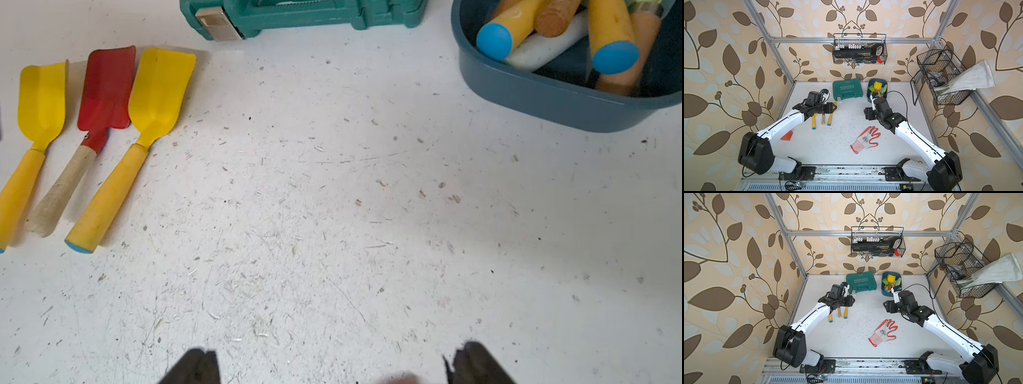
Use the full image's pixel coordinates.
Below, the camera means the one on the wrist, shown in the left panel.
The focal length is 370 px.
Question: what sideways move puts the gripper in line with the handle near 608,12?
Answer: 0.191 metres to the right or so.

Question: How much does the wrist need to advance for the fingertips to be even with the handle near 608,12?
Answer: Close to 0.207 metres.

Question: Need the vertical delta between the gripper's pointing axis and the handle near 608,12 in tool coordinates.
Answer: Around 0.058 metres up, I think.

